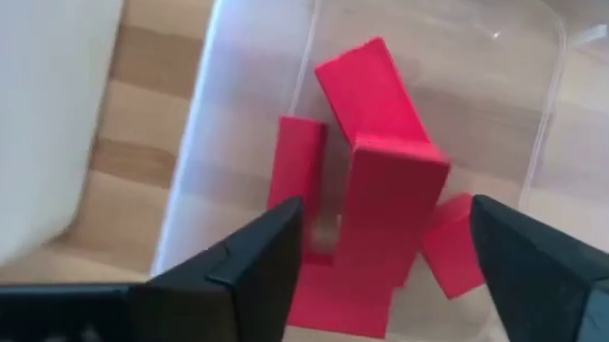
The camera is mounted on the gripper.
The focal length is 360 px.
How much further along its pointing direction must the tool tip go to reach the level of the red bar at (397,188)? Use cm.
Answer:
0.6 cm
